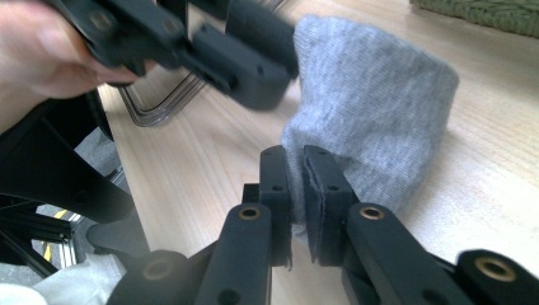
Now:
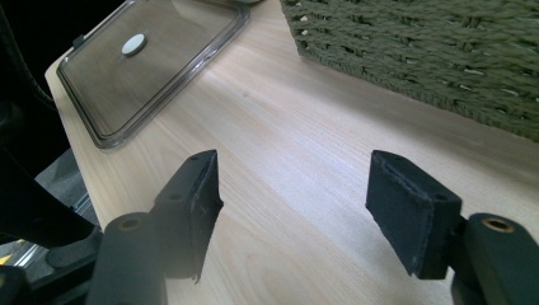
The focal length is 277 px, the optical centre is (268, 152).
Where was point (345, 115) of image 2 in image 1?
[500, 95]
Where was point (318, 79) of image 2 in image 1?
[443, 39]
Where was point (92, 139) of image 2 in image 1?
[130, 114]
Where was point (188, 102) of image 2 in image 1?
hidden
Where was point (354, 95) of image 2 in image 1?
[515, 64]
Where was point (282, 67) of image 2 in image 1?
[380, 23]
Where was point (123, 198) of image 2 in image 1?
[166, 191]
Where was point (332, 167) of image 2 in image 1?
[484, 179]
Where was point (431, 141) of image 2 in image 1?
out of view
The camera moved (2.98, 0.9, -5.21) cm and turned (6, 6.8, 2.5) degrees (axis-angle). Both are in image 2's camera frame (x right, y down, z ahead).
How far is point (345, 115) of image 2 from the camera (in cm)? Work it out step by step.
In image 1: (500, 95)
Lens distortion: small
Corrected for the turn = (500, 95) rotated by (-6, -6.8, -2.5) degrees = (444, 120)
Disparity in x = 444 - 345 = 99 px
Pixels from centre = 444 - 268 = 176 px
Depth = (focal length · move right - pixels from centre · move ahead) / disparity = (277 · 2.98 - 176 · (-5.21)) / 99 = (825.46 - (-916.96)) / 99 = 1742.42 / 99 = 17.6 cm
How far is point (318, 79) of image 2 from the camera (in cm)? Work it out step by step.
In image 1: (443, 39)
Lens distortion: small
Corrected for the turn = (443, 39) rotated by (-6, -6.8, -2.5) degrees = (391, 71)
Disparity in x = 391 - 318 = 73 px
Pixels from centre = 391 - 268 = 123 px
Depth = (focal length · move right - pixels from centre · move ahead) / disparity = (277 · 2.98 - 123 · (-5.21)) / 73 = (825.46 - (-640.83)) / 73 = 1466.29 / 73 = 20.1 cm
